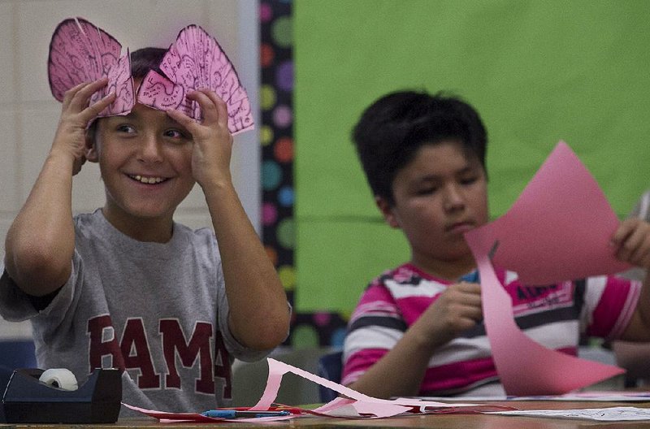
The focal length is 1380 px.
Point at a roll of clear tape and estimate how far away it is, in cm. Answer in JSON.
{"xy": [59, 379], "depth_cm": 128.4}
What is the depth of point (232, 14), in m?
2.51
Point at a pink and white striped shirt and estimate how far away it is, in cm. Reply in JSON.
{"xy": [474, 346], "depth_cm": 193.6}
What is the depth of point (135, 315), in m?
1.68
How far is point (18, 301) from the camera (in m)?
1.55
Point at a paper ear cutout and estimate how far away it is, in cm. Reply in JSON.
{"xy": [195, 75], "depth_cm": 156.1}
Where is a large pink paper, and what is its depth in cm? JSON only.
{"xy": [545, 256], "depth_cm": 182.3}
